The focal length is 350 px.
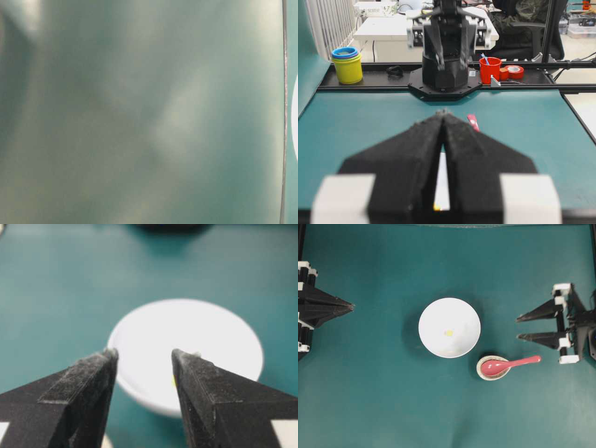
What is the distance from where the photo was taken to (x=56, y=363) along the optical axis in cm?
43.3

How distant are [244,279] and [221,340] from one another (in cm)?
20.3

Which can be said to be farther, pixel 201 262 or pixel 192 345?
pixel 201 262

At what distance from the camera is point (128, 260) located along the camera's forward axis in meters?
0.620

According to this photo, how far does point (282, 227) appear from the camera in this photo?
2.406 feet

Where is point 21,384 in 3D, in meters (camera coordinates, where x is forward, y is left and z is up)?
(0.407, 0.147, -0.056)

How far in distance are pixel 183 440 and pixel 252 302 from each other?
26.7 cm

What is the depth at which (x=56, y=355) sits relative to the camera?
44.4 cm

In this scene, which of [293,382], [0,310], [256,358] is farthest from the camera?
[0,310]

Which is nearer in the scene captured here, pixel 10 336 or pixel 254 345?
pixel 254 345

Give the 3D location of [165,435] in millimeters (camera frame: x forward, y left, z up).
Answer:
(360, -16, -102)

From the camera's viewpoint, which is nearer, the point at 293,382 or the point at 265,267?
the point at 293,382

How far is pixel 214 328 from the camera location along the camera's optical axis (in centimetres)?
42.7

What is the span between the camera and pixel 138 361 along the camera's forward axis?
0.406m

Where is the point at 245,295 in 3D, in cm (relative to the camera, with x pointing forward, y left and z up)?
(54.9, -15.0, 6.2)

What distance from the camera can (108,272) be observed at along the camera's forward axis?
0.591 metres

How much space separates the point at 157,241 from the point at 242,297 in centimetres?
21.9

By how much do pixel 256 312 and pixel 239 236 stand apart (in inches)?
9.54

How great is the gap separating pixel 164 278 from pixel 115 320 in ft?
0.430

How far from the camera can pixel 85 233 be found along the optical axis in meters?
0.691

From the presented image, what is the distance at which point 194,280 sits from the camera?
578mm

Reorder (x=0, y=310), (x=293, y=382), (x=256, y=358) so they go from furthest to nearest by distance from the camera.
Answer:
(x=0, y=310) > (x=293, y=382) > (x=256, y=358)

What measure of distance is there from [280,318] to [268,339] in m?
0.054
